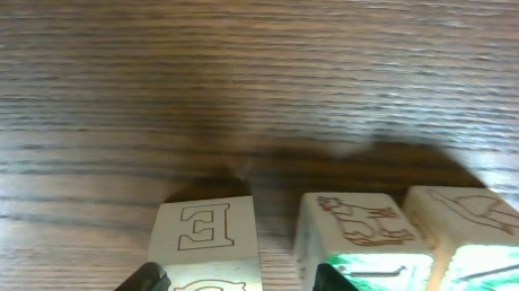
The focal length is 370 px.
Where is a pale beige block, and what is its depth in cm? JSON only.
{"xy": [202, 245], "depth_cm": 9.8}
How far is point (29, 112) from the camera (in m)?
0.108
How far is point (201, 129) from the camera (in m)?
0.112
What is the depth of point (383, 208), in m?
0.109
